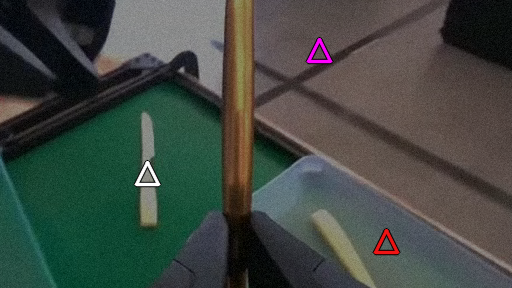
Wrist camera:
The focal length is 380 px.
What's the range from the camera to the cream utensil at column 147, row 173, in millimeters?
476
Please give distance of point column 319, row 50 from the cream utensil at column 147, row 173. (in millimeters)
2192
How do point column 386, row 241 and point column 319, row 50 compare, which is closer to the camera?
point column 386, row 241
